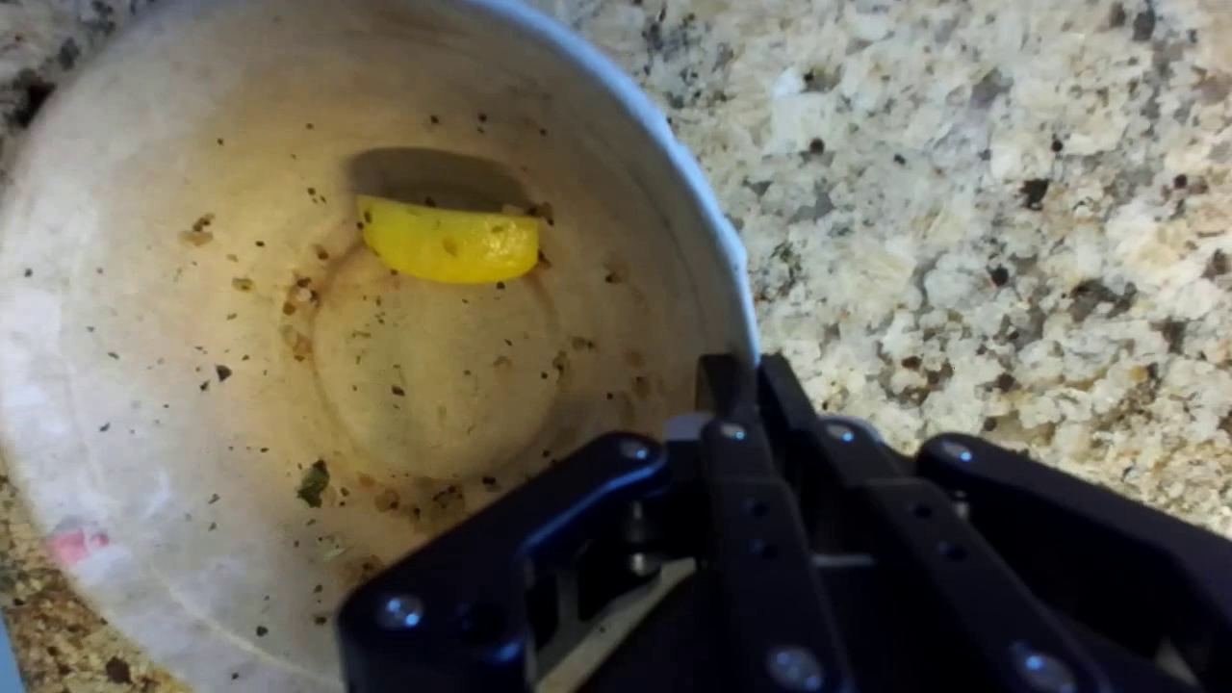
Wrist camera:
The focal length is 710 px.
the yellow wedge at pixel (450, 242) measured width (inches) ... 0.9
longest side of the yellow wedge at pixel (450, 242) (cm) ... 5.2
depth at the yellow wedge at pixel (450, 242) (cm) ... 20.0
